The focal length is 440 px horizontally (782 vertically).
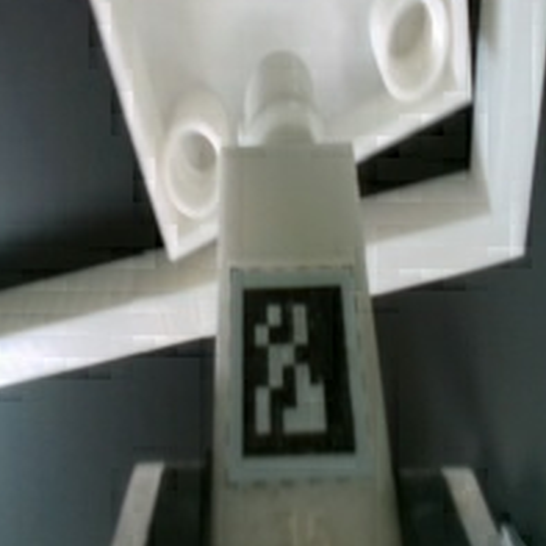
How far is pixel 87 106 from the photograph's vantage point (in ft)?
0.808

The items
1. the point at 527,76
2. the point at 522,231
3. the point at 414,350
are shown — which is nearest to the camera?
the point at 527,76

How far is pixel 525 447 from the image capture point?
344mm

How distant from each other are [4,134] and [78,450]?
0.468 feet

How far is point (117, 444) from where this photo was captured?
327mm

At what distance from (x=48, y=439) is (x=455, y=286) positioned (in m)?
0.295

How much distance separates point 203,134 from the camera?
0.224 m

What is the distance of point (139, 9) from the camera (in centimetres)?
22.8

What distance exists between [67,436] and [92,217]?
0.362 feet

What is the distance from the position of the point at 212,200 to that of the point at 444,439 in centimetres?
21.4

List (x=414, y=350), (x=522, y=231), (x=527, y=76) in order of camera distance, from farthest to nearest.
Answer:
(x=414, y=350)
(x=522, y=231)
(x=527, y=76)

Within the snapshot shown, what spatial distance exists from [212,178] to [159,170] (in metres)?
0.028

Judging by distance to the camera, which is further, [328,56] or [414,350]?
[414,350]

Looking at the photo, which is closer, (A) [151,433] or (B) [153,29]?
(B) [153,29]

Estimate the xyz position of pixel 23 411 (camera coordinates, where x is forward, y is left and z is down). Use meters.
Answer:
(0.314, 0.178, 0.056)

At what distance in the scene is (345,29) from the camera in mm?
234

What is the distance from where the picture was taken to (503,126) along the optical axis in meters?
0.226

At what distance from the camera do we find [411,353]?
0.309 m

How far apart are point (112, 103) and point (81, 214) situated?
0.047 metres

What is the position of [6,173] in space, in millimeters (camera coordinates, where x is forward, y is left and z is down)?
(257, 156, -33)

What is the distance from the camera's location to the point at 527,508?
36.7 cm

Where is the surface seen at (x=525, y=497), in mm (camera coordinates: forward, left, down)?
(363, -207, 104)

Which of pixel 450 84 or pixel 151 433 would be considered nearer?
pixel 450 84
